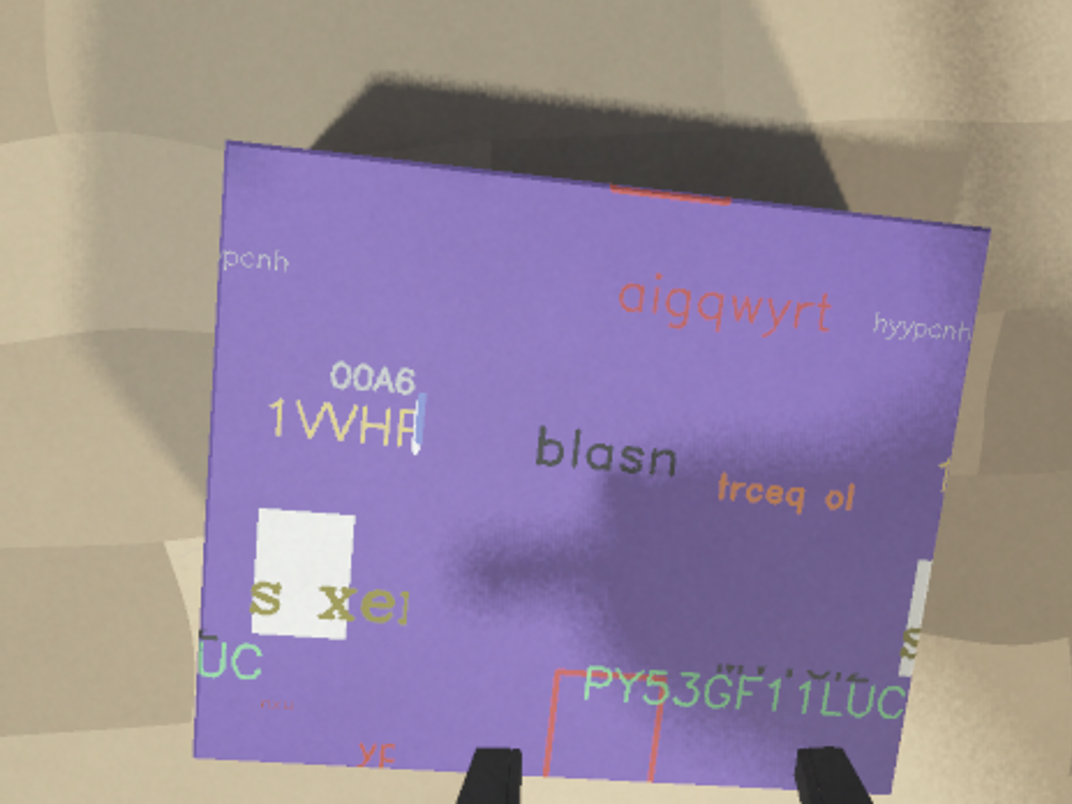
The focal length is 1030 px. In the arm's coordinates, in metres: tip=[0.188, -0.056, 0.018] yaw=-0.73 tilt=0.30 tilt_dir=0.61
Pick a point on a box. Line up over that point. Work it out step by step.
Box: pixel (569, 472)
Where the gripper would land: (598, 539)
Gap right in the picture ~ -0.005 m
Gap up in the picture ~ 0.013 m
Picture right, in the arm's axes = (cos(yaw), sin(yaw)) = (cos(-0.73), sin(-0.73)) = (0.745, -0.667)
Picture up, in the arm's axes = (-sin(yaw), cos(yaw)) = (0.667, 0.745)
Move = gap right * picture right + gap up * picture up = -0.005 * (0.745, -0.667) + 0.013 * (0.667, 0.745) = (0.005, 0.013) m
Target = tip + move = (0.188, -0.056) + (0.005, 0.013) = (0.193, -0.043) m
Length of the move = sqrt(0.005**2 + 0.013**2) = 0.014 m
Lined up to begin with (within 0.02 m)? 0.014 < 0.02, so yes
